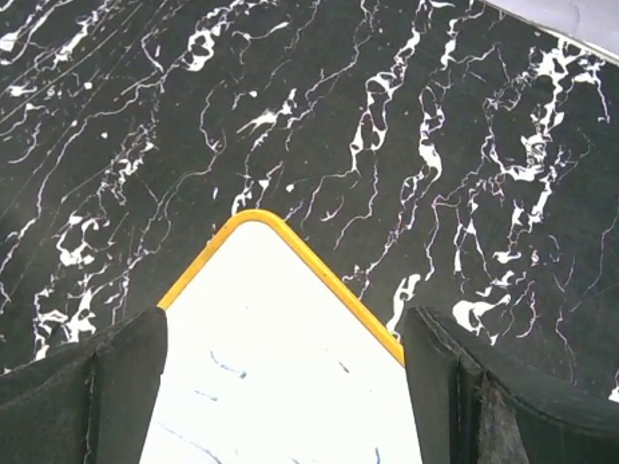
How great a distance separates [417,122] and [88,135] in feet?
0.892

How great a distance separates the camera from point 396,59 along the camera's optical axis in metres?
0.473

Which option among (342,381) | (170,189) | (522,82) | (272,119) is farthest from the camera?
(522,82)

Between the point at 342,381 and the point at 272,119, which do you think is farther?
the point at 272,119

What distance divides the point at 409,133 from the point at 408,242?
9.8 centimetres

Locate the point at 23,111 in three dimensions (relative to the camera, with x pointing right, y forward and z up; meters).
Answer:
(-0.231, 0.428, 0.097)

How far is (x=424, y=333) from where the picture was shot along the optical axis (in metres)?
0.128

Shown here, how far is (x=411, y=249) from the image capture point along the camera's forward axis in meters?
0.417

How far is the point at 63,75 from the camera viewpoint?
44.1cm

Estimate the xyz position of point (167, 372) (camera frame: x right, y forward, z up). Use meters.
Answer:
(-0.080, 0.295, -0.080)

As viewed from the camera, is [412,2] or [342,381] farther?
[412,2]

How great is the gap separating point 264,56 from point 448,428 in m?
0.410

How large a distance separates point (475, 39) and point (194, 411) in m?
0.402

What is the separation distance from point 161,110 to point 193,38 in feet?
0.247

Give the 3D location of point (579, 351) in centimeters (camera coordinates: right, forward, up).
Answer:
(21.0, 40.2, -9.3)

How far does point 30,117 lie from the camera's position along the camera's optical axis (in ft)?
1.400

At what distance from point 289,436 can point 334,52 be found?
33.2 centimetres

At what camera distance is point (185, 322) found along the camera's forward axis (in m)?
0.288

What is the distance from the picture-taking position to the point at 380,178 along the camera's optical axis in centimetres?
43.5

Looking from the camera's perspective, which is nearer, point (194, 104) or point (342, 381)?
point (342, 381)

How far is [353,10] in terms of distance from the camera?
0.486m

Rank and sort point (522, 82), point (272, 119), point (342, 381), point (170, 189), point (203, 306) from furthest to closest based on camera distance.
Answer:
1. point (522, 82)
2. point (272, 119)
3. point (170, 189)
4. point (203, 306)
5. point (342, 381)

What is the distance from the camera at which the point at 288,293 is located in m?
0.266
